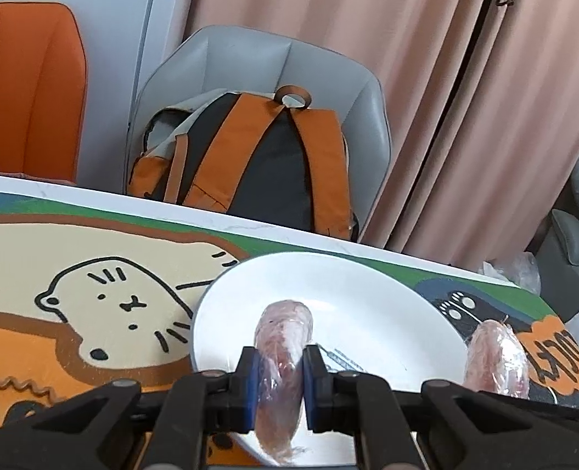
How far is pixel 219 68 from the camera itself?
72.3cm

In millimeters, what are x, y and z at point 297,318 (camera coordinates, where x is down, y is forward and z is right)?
(32, 155, 3)

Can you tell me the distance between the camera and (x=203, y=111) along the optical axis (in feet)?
2.21

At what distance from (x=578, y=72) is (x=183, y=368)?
76.60 inches

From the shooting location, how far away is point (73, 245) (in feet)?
1.04

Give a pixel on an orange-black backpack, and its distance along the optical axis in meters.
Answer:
(254, 162), 0.638 meters

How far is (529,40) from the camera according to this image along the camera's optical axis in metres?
1.28

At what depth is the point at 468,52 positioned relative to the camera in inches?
53.15

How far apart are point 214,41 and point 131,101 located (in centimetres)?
29.8

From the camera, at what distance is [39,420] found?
0.226ft

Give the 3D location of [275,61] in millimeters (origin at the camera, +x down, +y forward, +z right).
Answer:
(-345, 759, -27)

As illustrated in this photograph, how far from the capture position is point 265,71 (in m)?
0.75

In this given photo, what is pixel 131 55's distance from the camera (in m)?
0.84

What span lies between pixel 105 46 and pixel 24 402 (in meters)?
0.87

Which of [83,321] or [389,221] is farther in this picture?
[389,221]

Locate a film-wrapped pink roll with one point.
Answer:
(284, 332)

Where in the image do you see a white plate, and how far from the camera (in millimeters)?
(342, 288), 333 millimeters

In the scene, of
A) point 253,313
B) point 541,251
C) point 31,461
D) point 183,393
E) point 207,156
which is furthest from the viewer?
point 541,251

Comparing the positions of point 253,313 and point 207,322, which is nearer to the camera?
point 207,322

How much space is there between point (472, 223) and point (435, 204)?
258 mm
